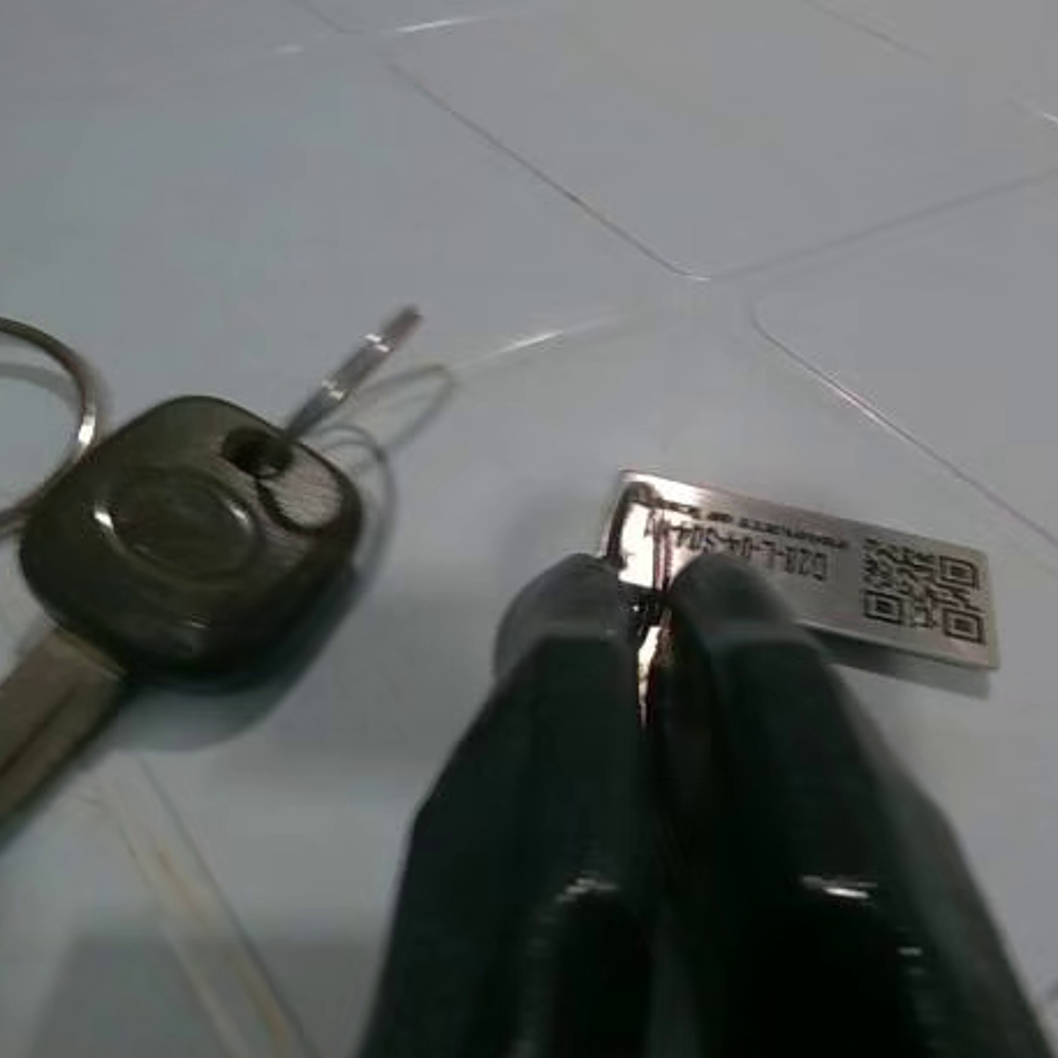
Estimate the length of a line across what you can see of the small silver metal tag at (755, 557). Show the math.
Actual size ≈ 4.8 cm
Edge pixels: (609, 523), (994, 613)
Apparent size = √((994 − 609)² + (613 − 523)²) = 395 px
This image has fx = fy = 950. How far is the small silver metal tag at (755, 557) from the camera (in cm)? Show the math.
Distance from the camera = focal length × actual size ÷ apparent size = 950 × 4.8 ÷ 395 = 11.5 cm
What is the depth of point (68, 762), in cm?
9.8
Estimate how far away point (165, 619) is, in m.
0.098
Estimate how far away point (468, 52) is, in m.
0.209
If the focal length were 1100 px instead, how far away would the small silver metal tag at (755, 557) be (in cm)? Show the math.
Distance from the camera = focal length × actual size ÷ apparent size = 1100 × 4.8 ÷ 395 = 13.4 cm
